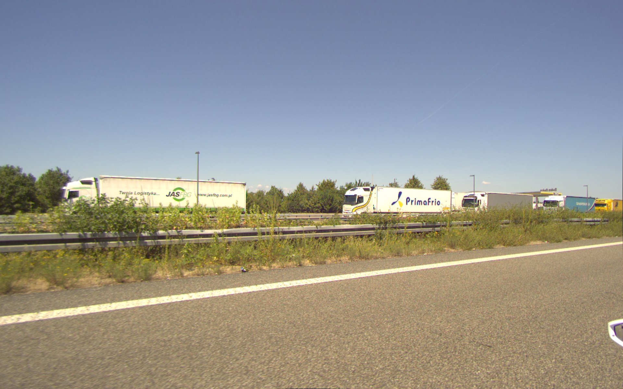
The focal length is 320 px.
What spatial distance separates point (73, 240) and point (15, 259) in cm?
94

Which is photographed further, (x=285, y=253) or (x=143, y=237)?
(x=285, y=253)

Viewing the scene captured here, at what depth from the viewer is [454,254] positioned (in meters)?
8.72

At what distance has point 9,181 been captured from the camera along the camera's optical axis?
104 feet

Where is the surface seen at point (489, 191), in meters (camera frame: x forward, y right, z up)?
(49.26, 27.14, 0.81)

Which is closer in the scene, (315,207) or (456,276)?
(456,276)

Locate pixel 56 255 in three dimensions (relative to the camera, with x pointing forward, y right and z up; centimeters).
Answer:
(561, -452, -100)

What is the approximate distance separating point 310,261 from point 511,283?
13.0 ft

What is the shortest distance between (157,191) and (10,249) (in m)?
27.8

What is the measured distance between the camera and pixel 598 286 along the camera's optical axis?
5659 mm

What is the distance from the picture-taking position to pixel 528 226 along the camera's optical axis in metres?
13.7

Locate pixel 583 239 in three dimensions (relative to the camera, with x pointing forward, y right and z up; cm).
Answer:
(1285, 1087, -163)

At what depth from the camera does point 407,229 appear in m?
9.86

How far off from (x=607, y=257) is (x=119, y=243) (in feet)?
39.3

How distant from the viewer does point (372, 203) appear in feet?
123

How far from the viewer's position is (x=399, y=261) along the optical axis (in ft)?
24.1

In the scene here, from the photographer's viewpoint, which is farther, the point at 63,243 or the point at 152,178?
the point at 152,178

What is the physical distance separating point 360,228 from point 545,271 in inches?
177

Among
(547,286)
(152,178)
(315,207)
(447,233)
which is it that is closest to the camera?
(547,286)

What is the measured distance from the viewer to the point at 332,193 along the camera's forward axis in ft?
179

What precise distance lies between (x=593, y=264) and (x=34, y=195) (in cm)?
4397

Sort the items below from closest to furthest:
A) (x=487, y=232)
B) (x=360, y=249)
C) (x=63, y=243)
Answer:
(x=63, y=243), (x=360, y=249), (x=487, y=232)

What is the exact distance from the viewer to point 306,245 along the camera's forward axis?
8032 millimetres
